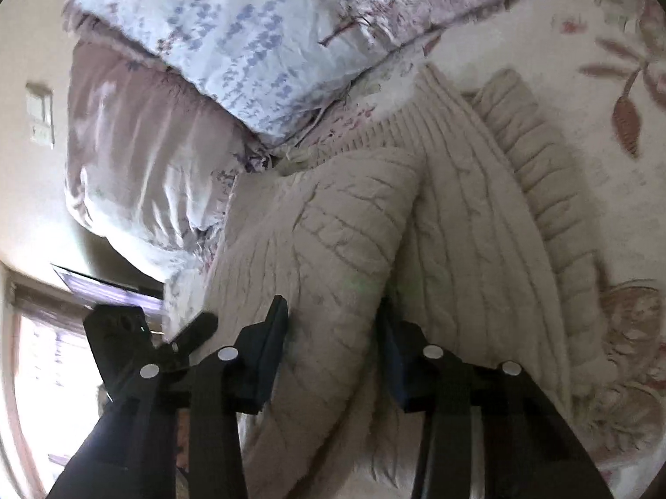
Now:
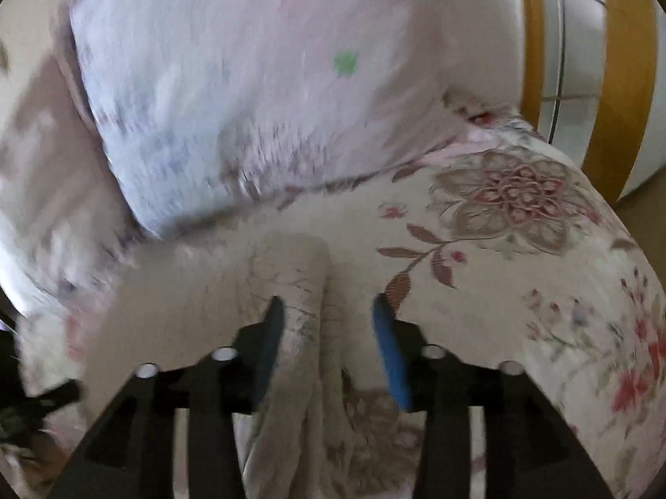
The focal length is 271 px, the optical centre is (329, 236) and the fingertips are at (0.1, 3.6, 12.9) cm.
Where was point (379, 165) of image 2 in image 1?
out of view
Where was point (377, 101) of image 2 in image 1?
out of view
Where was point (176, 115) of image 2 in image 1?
out of view
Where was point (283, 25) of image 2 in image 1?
out of view
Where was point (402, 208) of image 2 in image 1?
[580, 21]
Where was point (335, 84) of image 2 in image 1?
out of view
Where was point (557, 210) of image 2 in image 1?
out of view
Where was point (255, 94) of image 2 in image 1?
out of view
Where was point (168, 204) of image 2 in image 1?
[279, 90]
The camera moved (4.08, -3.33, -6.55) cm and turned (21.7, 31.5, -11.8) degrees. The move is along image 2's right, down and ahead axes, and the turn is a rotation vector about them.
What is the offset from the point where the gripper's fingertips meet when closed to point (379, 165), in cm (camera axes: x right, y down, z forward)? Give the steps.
Match in image 1: out of view, so can't triangulate
Depth by eye ≈ 27.0 cm
Right of the camera ≈ 5.1 cm
Down from the camera ≈ -7.4 cm
From the fingertips = (right, down, depth) − fingertips = (5.1, -7.4, 27.0) − (0.1, 3.6, 12.9) = (5.0, -11.0, 14.1) cm
Between the fingers? no
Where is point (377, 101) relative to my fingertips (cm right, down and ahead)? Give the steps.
Match in image 1: out of view, so can't triangulate
Depth by eye ≈ 21.9 cm
Right of the camera ≈ 4.3 cm
Down from the camera ≈ -12.1 cm
From the fingertips = (right, down, depth) − fingertips = (4.3, -12.1, 21.9) − (0.1, 3.6, 12.9) = (4.2, -15.7, 9.0) cm
Between the fingers? no
